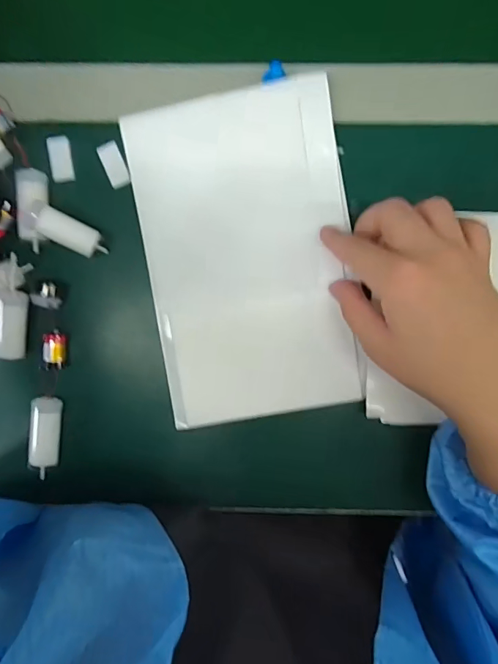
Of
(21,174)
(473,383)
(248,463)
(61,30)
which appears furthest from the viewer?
(61,30)

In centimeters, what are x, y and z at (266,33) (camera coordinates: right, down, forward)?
(2.4, -39.4, 58.5)

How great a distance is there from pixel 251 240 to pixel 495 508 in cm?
23.7

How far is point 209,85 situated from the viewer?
1.071 feet

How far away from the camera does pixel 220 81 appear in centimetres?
32.5

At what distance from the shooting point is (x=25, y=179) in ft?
1.051

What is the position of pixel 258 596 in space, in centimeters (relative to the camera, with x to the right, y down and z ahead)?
(0.5, 15.2, 25.4)

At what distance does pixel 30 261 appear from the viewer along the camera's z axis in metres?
0.329

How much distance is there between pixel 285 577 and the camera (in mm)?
279

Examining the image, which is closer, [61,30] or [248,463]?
[248,463]

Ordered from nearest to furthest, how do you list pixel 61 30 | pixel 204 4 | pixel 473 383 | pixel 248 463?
pixel 473 383 → pixel 248 463 → pixel 61 30 → pixel 204 4

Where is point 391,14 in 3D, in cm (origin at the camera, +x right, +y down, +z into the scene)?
(18.0, -40.1, 56.0)

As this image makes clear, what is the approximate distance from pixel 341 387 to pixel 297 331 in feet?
0.176

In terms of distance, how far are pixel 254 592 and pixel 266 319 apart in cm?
18.3

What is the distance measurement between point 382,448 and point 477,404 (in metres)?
0.139

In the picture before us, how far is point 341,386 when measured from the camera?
335mm

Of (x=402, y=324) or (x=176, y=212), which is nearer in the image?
(x=402, y=324)

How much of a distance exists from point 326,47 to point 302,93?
359 millimetres

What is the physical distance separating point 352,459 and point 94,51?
21.16 inches

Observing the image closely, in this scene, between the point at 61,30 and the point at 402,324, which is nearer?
the point at 402,324

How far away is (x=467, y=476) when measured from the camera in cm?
27.7

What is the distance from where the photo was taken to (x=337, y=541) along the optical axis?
0.341 meters

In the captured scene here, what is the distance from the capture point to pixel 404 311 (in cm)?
25.2
